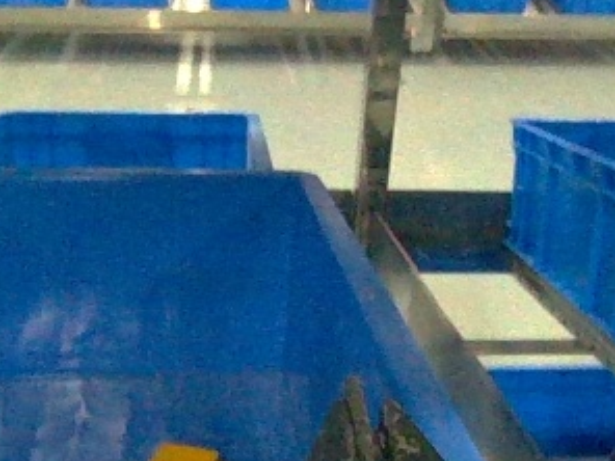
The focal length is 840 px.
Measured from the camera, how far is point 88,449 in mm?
576

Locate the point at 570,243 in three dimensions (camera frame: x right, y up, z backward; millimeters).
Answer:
(289, -15, -935)

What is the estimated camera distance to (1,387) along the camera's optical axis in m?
0.645

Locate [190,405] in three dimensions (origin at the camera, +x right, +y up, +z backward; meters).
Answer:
(-0.089, -0.133, -0.629)

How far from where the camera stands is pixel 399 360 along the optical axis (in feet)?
1.176

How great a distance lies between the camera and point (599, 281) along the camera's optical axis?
2.826 ft

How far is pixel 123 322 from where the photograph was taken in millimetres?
661

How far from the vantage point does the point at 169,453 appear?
51.2cm

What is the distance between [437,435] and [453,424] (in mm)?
12

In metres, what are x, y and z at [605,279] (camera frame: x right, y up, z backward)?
(0.299, -0.049, -0.850)

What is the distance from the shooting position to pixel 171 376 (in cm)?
66.8

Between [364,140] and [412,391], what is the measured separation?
748 mm

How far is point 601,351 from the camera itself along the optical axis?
852mm

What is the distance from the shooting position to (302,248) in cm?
60.8

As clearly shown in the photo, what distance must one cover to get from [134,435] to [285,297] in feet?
0.518
